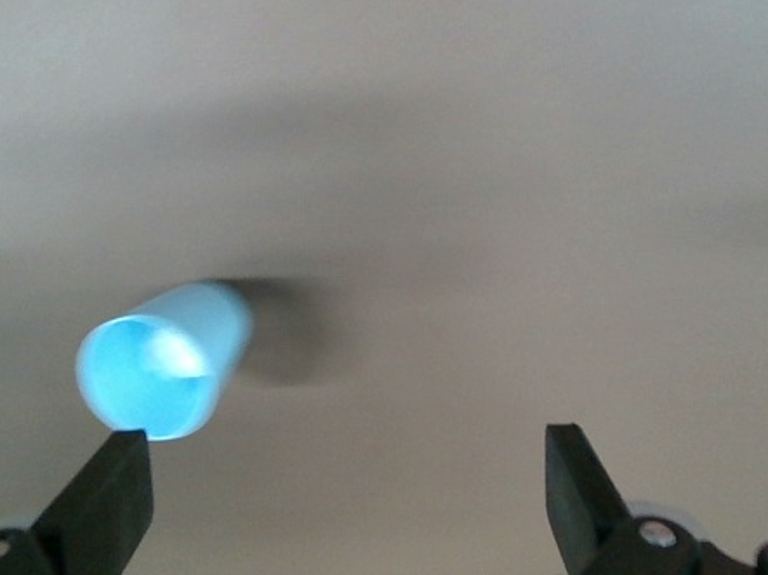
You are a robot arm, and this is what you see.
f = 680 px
The small light-blue plastic cup near (157, 365) is roughly 2.9 in across.
Judging from the image, the small light-blue plastic cup near (157, 365) is about 4.3 in long.
Looking through the camera, the small light-blue plastic cup near (157, 365) is about 16.1 in away.
